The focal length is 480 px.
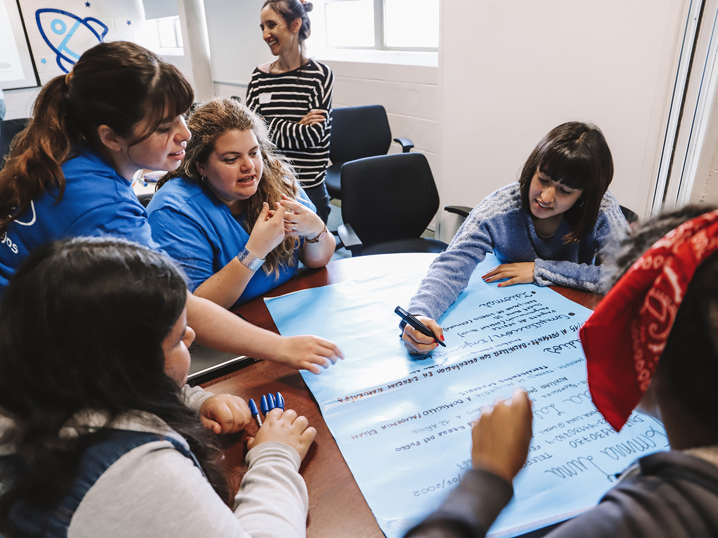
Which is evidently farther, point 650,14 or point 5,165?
point 650,14

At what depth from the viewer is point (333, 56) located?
3.78m

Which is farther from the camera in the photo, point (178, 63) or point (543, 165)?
point (178, 63)

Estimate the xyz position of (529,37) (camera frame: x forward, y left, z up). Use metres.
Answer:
(1.90, -0.68, 0.92)

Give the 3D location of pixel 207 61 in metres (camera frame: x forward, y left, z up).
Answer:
(4.80, 1.54, 2.09)

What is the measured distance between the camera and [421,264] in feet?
4.61

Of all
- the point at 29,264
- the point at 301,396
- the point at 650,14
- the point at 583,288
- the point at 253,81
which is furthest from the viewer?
the point at 253,81

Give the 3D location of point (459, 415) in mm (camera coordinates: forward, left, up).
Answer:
(805, -169, -248)

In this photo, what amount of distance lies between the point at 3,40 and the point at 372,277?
142 inches

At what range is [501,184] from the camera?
2230 mm

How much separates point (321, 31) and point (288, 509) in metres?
4.06

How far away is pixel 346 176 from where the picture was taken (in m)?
1.98

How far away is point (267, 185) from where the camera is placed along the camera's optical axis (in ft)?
4.61

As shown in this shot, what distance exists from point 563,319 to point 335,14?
3.60m

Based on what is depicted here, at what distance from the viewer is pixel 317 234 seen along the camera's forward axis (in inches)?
55.3

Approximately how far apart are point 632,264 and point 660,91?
54.0 inches

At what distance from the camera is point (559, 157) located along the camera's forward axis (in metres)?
1.25

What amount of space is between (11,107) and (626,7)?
398cm

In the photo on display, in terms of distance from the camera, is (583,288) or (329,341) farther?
(583,288)

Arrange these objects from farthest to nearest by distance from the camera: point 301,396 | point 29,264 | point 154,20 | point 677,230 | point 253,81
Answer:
point 154,20, point 253,81, point 301,396, point 29,264, point 677,230

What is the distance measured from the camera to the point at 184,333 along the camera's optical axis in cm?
64

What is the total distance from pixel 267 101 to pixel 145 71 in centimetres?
142

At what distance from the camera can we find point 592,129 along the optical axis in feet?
4.21
